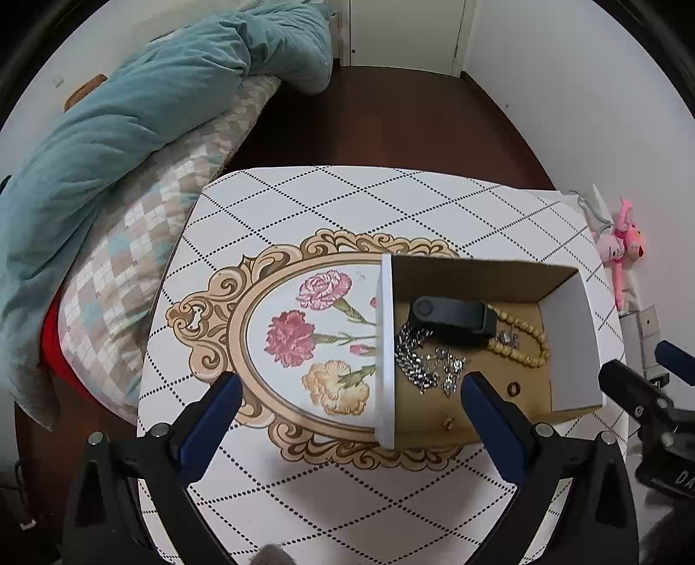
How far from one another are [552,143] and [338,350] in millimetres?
1259

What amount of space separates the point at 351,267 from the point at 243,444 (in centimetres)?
18.5

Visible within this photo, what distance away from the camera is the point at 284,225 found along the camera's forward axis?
267 mm

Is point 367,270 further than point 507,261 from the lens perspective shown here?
Yes

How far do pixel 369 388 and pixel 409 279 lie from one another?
91 mm

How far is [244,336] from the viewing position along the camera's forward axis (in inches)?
8.64

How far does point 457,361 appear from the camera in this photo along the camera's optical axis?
0.680 feet

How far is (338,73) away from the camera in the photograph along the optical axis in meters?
1.38

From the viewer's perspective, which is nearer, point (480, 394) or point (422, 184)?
point (480, 394)

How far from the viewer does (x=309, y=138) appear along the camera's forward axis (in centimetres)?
101.3

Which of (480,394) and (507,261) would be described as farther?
(507,261)

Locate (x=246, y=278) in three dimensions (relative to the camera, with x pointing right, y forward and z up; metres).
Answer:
(-0.099, 0.242, 0.016)

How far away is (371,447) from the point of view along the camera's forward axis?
0.602ft

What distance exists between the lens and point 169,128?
262mm

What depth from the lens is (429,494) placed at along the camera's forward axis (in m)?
0.17

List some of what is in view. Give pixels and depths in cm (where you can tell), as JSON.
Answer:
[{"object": "beaded necklace", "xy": [528, 343]}, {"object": "silver chain", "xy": [417, 361]}, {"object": "black band", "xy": [452, 320]}, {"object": "table", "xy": [304, 204], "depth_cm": 27.8}, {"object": "flower medallion", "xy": [304, 339], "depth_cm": 21.9}, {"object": "open cardboard box", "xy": [569, 330], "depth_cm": 17.7}]

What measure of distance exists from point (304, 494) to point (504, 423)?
17.3 cm

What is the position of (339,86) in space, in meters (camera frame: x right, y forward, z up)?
(-0.066, 1.269, 1.290)
